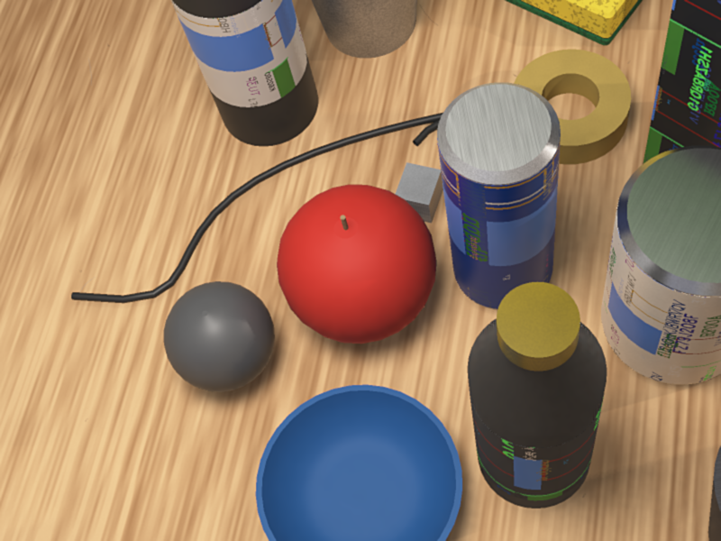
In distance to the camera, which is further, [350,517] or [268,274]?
[268,274]

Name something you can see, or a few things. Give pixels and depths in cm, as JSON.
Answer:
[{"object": "ball", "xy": [219, 336], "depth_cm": 51.9}, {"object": "bowl", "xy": [360, 471], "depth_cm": 52.9}]

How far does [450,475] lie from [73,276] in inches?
9.82

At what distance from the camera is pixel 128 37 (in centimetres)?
68.5

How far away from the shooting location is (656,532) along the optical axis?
0.50m

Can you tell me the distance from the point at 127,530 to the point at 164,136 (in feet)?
0.78

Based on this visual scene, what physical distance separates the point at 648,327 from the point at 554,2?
0.23 meters

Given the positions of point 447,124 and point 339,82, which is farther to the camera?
point 339,82

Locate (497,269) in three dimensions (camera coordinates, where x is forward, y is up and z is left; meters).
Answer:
(0.517, 0.001, -0.067)

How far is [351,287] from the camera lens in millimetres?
506

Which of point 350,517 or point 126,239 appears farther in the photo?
point 126,239

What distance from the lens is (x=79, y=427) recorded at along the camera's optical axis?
22.25 inches

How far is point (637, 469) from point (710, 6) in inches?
8.61

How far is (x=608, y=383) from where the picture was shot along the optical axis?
537mm

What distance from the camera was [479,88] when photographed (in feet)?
1.53

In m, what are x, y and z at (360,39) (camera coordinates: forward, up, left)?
(0.632, 0.138, 0.000)

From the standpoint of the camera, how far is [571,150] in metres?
0.58

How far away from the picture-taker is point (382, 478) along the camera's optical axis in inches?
20.72
